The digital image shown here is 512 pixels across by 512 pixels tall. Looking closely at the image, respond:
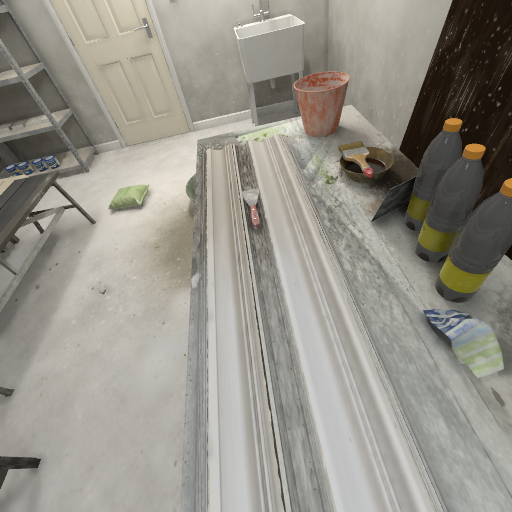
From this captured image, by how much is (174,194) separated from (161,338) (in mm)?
1399

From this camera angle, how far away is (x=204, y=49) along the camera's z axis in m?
2.795

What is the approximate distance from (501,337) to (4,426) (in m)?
2.014

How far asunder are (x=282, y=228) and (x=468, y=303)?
519 mm

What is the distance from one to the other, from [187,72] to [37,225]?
2.080m

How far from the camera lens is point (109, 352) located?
60.44 inches

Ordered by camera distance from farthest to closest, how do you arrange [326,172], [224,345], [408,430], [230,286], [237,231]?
[326,172] → [237,231] → [230,286] → [224,345] → [408,430]

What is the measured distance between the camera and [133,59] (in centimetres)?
279.5

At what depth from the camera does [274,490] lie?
461mm

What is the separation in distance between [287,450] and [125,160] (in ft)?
11.016

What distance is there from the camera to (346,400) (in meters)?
0.546

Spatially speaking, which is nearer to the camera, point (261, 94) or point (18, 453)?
point (18, 453)

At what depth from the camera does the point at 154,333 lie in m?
1.567

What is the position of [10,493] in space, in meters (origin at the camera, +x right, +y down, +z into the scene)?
(-1.024, 0.991, 1.168)

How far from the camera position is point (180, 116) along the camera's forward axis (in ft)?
10.561

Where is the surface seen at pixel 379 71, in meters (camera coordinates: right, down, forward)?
(0.887, -1.325, 2.011)

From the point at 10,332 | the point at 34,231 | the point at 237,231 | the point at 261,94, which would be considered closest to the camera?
the point at 237,231

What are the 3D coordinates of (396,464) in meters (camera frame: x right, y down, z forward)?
(0.232, 0.344, 0.462)

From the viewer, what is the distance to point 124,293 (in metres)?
1.806

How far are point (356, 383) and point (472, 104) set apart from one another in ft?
4.289

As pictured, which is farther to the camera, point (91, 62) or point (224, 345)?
point (91, 62)

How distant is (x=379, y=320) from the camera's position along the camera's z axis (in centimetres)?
66.4

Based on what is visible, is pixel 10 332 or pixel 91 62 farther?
pixel 91 62
